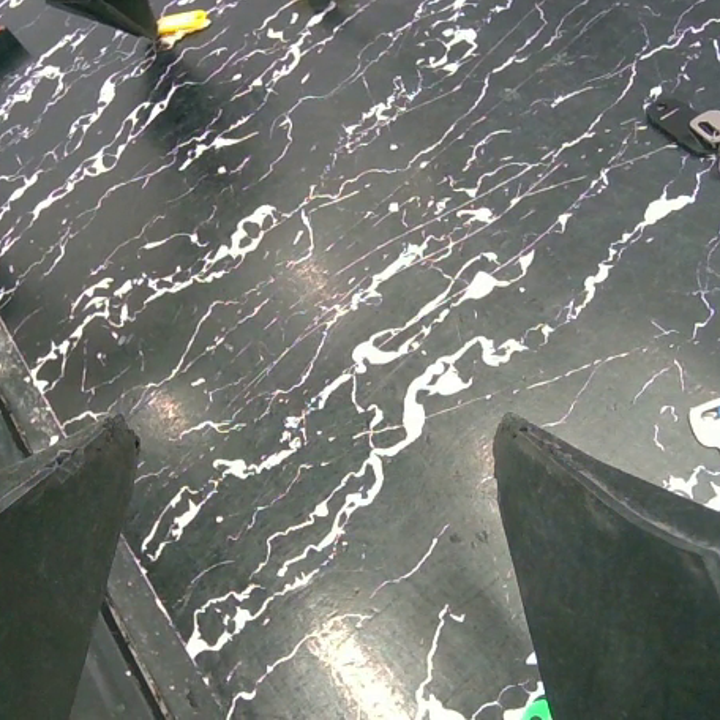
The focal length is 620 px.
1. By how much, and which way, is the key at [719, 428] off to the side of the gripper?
19.3 cm to the right
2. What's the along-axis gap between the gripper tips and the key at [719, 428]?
about 7.9 cm
